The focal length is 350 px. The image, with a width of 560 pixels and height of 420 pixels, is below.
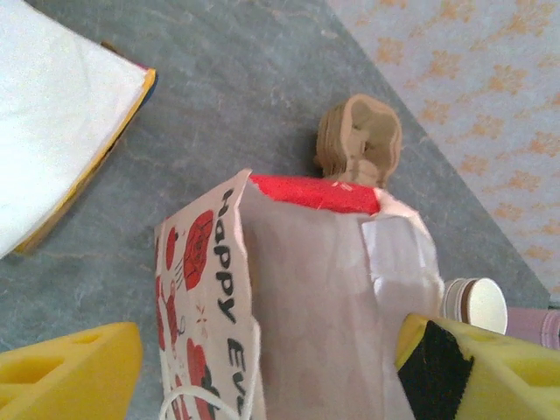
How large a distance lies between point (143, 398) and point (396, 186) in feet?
1.629

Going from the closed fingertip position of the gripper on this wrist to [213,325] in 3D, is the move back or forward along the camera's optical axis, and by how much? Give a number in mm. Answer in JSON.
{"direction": "forward", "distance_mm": 90}

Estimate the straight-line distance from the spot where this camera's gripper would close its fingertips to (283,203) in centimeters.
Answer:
10.2

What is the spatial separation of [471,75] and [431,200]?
226 mm

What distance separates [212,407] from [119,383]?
0.125 metres

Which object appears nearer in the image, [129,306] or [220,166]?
[129,306]

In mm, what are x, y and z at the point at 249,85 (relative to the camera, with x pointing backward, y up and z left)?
(-482, 176, 36)

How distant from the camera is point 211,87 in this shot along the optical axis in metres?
0.450

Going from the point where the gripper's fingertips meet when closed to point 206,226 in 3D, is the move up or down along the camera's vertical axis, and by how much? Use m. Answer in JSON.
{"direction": "up", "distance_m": 0.026}

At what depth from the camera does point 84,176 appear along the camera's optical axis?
30.6 centimetres

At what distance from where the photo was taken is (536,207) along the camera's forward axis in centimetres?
68.7

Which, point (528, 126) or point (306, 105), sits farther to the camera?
point (528, 126)

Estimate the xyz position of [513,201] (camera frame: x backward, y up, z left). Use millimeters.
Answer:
(-702, 19, -489)

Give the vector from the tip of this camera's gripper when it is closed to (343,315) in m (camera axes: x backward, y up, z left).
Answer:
(-0.178, -0.048, -0.052)

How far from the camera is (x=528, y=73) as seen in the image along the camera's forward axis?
1.695 feet

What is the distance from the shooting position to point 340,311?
275 mm

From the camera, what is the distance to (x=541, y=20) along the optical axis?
463 millimetres

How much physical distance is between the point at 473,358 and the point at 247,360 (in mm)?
104

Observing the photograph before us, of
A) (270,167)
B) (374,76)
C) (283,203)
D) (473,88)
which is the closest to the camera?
(283,203)

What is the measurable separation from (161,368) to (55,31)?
0.352 meters

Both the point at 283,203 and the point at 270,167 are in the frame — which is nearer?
the point at 283,203

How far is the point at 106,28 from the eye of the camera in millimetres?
392

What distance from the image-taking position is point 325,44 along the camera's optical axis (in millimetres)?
571

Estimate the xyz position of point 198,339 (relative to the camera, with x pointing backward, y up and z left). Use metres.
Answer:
(-0.205, -0.077, 0.046)

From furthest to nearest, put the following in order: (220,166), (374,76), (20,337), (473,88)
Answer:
1. (374,76)
2. (473,88)
3. (220,166)
4. (20,337)

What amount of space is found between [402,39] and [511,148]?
11.02 inches

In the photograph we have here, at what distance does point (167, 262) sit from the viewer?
289 millimetres
